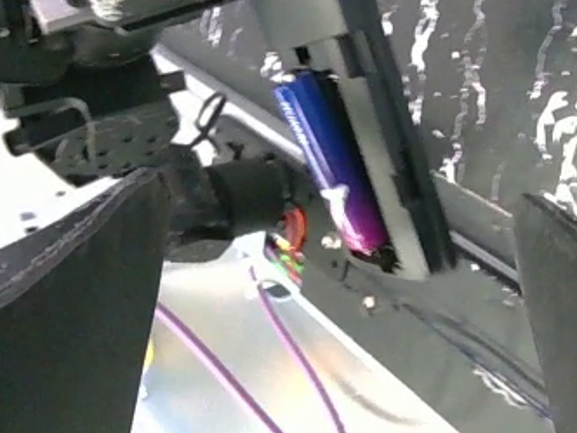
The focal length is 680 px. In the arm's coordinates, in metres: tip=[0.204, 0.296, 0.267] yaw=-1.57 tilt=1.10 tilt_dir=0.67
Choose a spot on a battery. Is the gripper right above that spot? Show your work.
Battery: pixel (308, 99)
Going straight down, the gripper lands at: (353, 209)
Offset right in the picture ≈ -0.004 m
Offset up in the picture ≈ 0.024 m
Picture right, in the arm's axes = (cos(yaw), sin(yaw)) = (cos(-1.57), sin(-1.57)) = (0.001, -1.000)
Picture up, in the arm's axes = (-sin(yaw), cos(yaw)) = (1.000, 0.001)
Move = offset right * picture right + offset up * picture up = -0.004 * (0.001, -1.000) + 0.024 * (1.000, 0.001) = (0.024, 0.004) m
New position = tip + move = (0.204, 0.296) + (0.024, 0.004) = (0.228, 0.300) m
Length of the move = sqrt(0.024^2 + 0.004^2) = 0.024 m
Lined up (within 0.02 m)? 0.024 >= 0.02, so no
